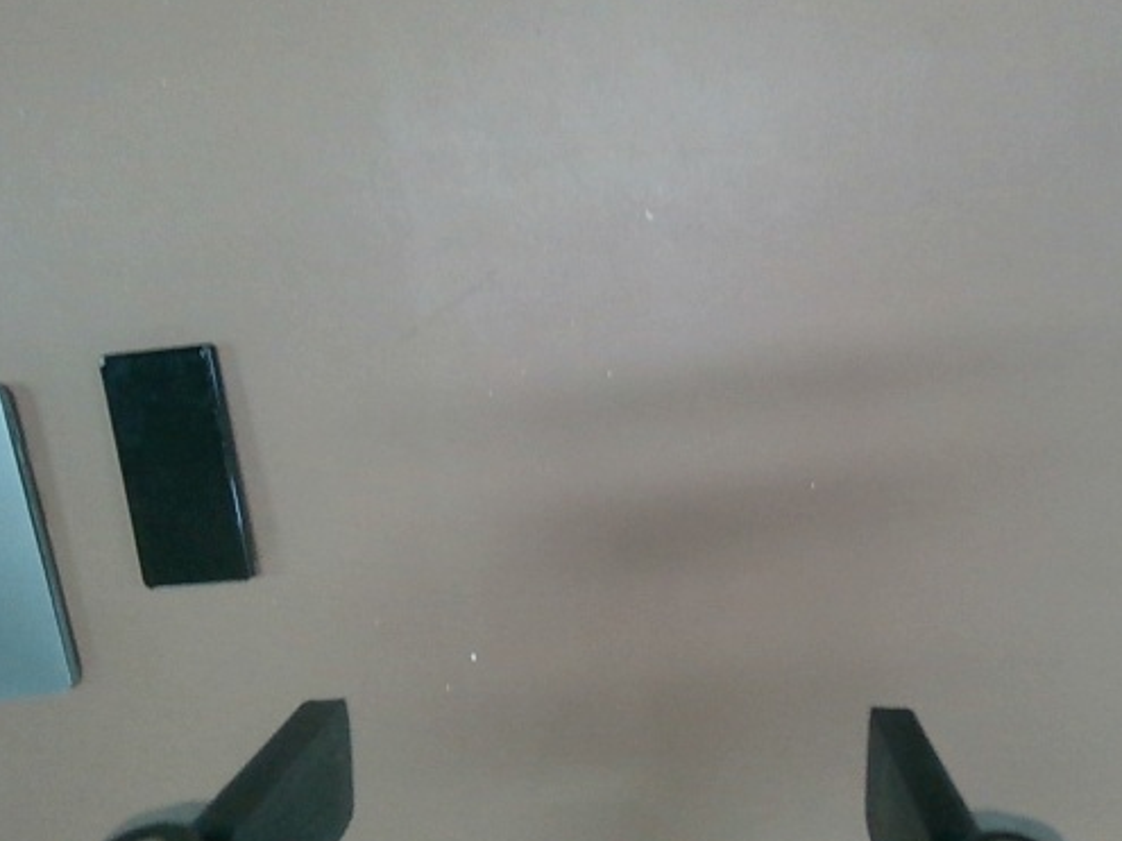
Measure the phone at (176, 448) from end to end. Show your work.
True size ≈ 15.5 cm
Opposite edges: (157, 350), (202, 582)
Apparent size = sqrt((202 - 157)^2 + (582 - 350)^2) = 236 px
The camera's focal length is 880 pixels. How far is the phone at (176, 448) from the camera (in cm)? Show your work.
Distance = focal length * true size / apparent size = 880 * 15.5 / 236 = 57.8 cm
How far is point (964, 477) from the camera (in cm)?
57.2
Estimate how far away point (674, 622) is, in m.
0.588
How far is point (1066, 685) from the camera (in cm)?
59.7
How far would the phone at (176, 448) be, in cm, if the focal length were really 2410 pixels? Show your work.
Distance = focal length * true size / apparent size = 2410 * 15.5 / 236 = 158.3 cm
